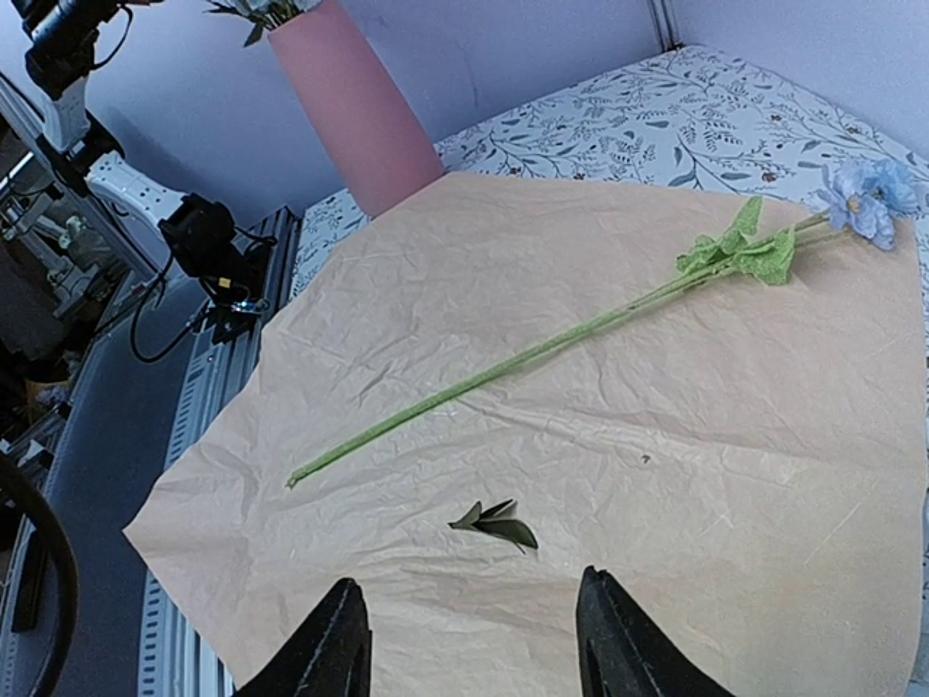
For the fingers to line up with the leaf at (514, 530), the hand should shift 2.7 cm to the right.
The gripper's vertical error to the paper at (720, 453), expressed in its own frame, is 8.0 cm down.
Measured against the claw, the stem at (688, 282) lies right.
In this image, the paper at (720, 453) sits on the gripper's right.
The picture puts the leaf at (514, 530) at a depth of 27.8 cm.
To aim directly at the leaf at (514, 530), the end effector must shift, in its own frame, down.
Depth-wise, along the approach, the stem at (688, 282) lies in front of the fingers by 26.3 cm.
